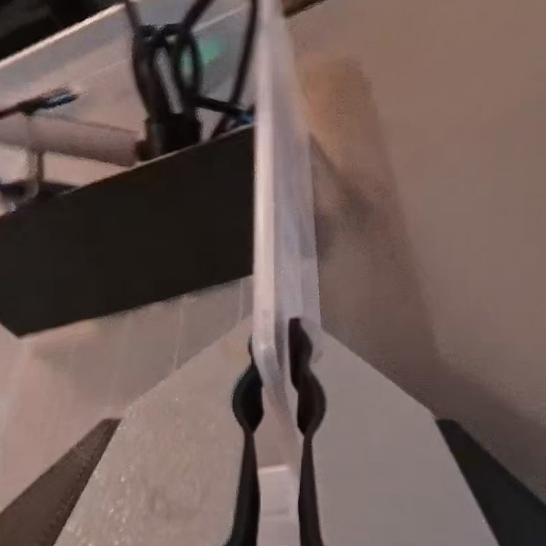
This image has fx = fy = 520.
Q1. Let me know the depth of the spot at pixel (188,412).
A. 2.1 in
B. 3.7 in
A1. B.

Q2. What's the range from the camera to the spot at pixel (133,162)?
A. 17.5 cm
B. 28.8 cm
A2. B.

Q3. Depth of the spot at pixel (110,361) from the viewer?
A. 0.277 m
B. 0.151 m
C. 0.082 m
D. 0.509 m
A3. A.

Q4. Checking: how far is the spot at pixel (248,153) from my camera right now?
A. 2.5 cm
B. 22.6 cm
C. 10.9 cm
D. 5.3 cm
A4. B.

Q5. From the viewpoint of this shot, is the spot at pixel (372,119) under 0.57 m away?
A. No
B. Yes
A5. B.

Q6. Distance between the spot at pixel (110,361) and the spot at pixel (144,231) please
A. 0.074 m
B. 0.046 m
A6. A.

